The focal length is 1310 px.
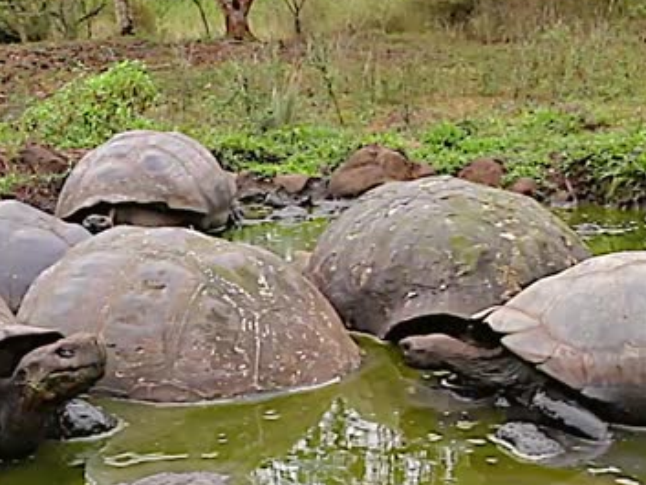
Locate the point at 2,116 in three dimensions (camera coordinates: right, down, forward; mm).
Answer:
(-4213, -1674, 16961)

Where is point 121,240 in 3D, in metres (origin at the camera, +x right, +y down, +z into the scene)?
(-1.00, -0.01, 6.43)

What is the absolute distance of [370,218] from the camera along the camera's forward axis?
7.51 m

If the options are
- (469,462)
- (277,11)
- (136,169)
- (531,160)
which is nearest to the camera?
(469,462)

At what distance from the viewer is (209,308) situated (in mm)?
6077

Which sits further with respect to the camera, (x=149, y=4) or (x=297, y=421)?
(x=149, y=4)

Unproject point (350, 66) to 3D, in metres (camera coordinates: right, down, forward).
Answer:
(0.36, -2.39, 18.03)

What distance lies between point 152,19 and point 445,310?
68.5ft

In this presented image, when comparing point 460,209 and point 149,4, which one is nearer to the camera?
point 460,209

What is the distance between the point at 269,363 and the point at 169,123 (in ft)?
30.5

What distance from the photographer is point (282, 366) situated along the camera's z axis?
20.3 ft

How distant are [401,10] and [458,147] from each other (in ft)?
37.3

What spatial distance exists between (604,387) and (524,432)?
374 mm

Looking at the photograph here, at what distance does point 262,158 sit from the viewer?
13.6m

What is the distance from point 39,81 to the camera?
1898cm

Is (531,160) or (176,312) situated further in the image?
(531,160)

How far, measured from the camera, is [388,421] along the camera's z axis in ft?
19.3

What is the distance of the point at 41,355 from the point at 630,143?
852 centimetres

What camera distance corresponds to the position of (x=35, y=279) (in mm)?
6845

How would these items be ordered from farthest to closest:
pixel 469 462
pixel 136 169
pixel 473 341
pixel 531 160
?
pixel 531 160 > pixel 136 169 > pixel 473 341 > pixel 469 462

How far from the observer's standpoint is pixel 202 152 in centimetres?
1111

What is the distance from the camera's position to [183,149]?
10.9 metres

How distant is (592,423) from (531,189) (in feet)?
20.9
